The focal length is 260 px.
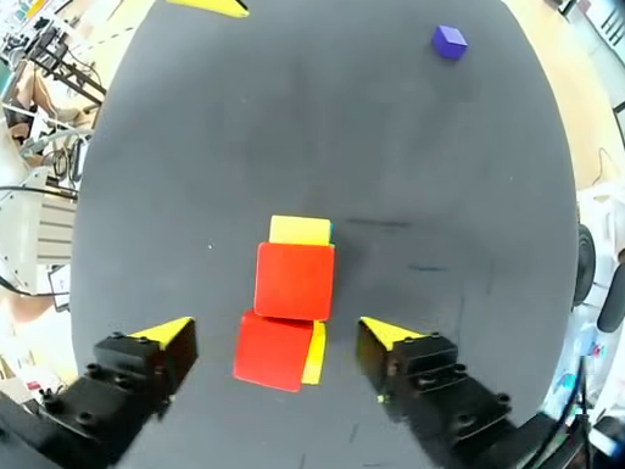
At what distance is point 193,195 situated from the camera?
8.86 inches

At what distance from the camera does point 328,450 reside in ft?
0.66

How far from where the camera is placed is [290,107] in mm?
227

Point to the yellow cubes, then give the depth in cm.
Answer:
[300, 230], 13.0 cm

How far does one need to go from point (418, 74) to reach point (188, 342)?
305 mm

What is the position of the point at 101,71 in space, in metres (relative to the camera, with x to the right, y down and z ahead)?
(-1.491, -1.204, 1.101)

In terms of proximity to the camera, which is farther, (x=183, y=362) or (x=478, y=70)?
(x=478, y=70)

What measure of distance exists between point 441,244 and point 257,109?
0.707ft

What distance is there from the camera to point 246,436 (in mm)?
207

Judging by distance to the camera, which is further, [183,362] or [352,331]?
[352,331]

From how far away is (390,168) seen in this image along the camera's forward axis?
0.22 meters

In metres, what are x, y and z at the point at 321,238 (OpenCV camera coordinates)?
(0.004, 0.002, 0.129)

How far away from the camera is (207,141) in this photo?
228 millimetres

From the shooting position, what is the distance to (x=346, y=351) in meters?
0.21

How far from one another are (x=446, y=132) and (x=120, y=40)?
2287mm

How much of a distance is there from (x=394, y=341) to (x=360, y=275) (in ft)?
0.42

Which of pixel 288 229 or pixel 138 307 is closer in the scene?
pixel 288 229

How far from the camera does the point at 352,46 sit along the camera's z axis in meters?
0.23

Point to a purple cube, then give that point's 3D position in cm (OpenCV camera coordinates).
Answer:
(448,40), at (15.9, -21.1, 19.5)
